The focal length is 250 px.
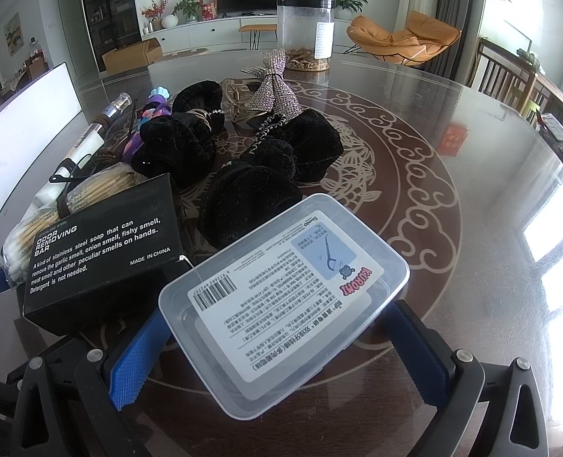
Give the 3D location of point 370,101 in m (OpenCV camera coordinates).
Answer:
(0.105, -0.151, 0.254)

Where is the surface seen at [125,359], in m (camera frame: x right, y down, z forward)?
(-0.051, 0.043, 0.062)

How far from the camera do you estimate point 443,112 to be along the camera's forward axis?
260 mm

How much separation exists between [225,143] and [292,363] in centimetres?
17.3

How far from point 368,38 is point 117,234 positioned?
1.964m

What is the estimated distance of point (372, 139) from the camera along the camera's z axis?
0.660 ft

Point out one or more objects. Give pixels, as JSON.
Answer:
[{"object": "clear plastic box", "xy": [286, 296]}]

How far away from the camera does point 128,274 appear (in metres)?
0.087

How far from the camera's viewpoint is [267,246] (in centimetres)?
9.6

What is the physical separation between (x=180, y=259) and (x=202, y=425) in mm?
75

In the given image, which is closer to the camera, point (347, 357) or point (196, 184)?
point (347, 357)

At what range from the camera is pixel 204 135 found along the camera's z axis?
0.147 m

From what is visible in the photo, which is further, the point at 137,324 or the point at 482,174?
the point at 482,174

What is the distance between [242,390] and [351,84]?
0.345 m

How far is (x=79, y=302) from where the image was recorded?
82mm

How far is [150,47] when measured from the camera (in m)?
1.912

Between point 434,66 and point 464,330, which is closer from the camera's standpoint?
point 464,330

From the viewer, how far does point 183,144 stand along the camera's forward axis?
5.21 inches
